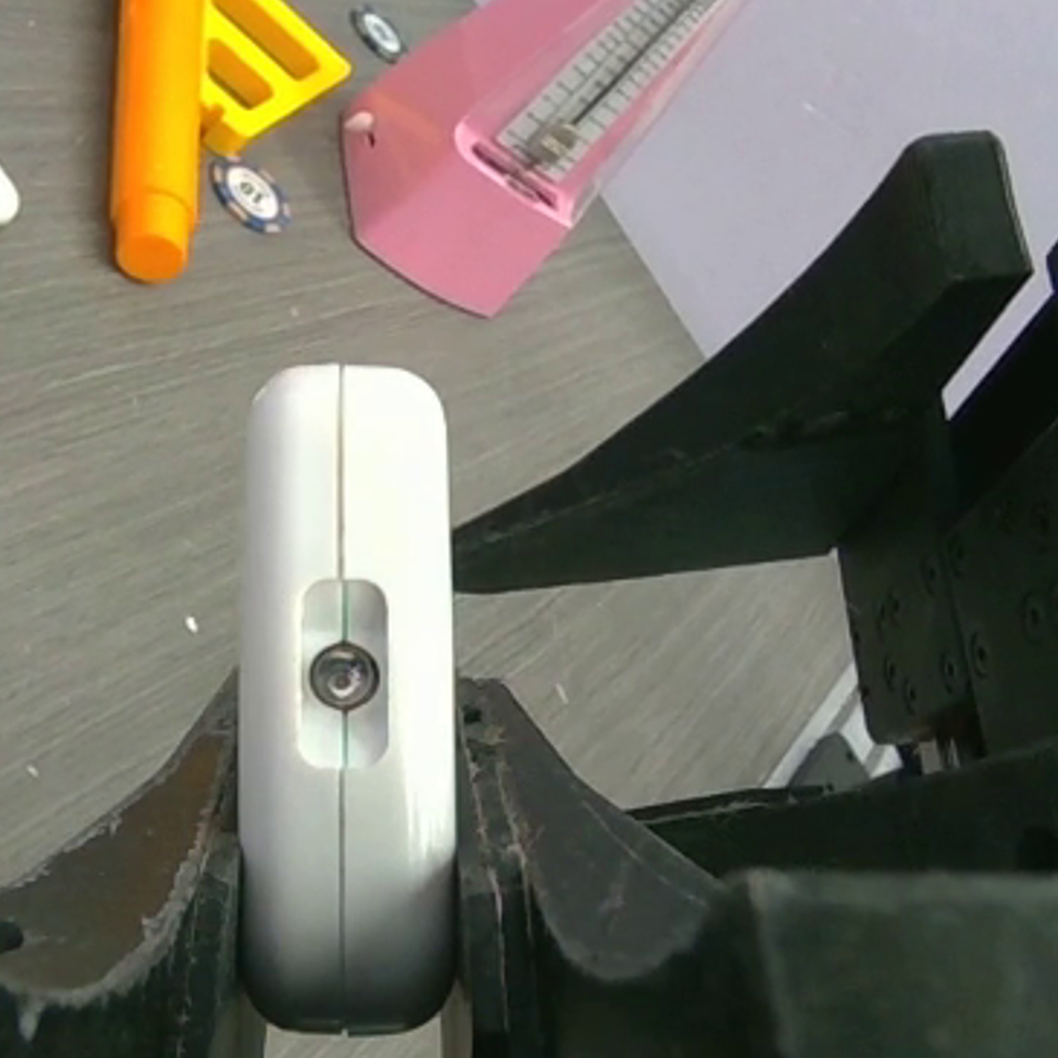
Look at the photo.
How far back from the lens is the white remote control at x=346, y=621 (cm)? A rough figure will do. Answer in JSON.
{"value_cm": 10}
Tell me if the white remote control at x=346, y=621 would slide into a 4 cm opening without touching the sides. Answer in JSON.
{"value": true}
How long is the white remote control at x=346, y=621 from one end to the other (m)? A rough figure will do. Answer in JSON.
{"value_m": 0.05}
